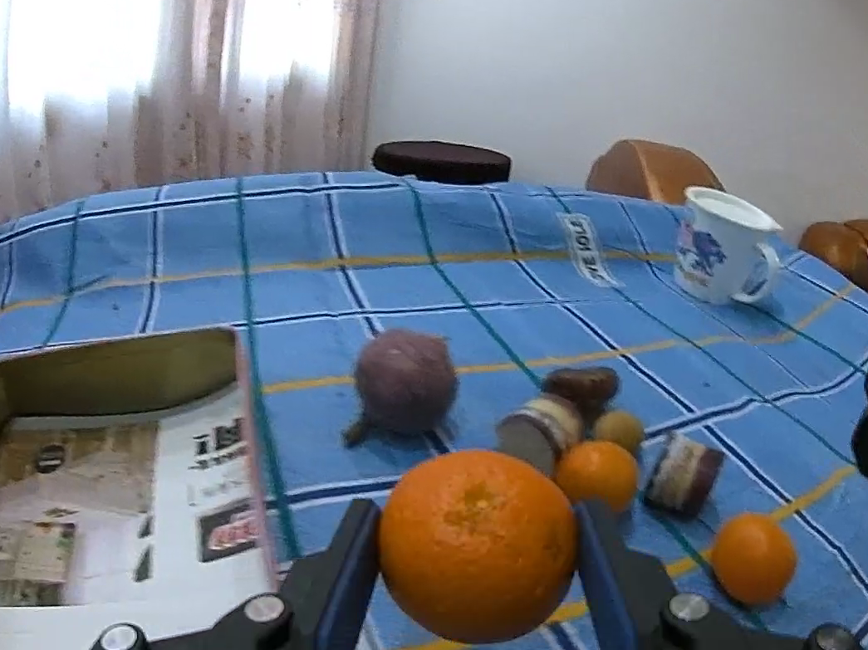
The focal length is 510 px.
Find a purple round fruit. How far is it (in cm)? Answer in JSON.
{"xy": [405, 382], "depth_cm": 21.8}
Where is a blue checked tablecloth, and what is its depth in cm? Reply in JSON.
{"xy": [576, 281], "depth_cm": 44.6}
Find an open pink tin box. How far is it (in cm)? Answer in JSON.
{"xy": [67, 505], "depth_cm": 16.4}
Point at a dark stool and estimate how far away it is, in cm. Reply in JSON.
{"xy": [441, 160], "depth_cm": 192.3}
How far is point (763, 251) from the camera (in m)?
0.412
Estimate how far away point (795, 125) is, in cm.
201.9
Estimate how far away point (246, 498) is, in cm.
18.6
